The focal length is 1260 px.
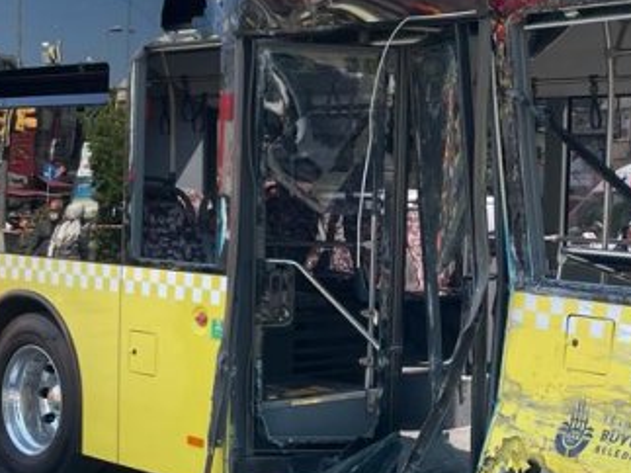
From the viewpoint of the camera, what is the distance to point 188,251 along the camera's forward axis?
621 centimetres

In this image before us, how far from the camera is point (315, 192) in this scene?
6091mm

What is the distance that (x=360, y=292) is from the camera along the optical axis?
6283 mm

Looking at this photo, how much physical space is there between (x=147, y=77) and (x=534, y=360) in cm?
276

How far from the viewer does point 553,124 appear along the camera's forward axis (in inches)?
193

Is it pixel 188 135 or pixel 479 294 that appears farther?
pixel 188 135

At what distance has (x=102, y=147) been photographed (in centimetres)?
674

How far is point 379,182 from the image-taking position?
19.9 feet

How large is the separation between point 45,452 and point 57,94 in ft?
6.49

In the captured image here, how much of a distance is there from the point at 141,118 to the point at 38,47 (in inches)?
39.6

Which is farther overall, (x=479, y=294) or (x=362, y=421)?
(x=362, y=421)

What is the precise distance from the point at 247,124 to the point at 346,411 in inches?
58.7

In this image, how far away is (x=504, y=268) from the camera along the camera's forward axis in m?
4.80

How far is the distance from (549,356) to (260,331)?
1.78 metres

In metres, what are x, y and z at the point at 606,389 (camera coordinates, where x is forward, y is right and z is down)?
(4.36, 1.03, 0.54)

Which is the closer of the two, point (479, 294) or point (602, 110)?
point (479, 294)

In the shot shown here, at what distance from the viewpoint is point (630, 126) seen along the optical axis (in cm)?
739

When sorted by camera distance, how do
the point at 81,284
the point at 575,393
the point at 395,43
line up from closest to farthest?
1. the point at 575,393
2. the point at 395,43
3. the point at 81,284

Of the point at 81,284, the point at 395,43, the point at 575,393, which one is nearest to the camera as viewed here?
the point at 575,393

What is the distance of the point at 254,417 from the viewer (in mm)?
5943

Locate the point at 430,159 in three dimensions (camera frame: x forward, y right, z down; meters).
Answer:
(5.89, 0.54, -0.36)

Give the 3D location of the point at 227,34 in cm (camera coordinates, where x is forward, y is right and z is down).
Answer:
(594, -39, -93)

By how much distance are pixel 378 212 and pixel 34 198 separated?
2.15 meters
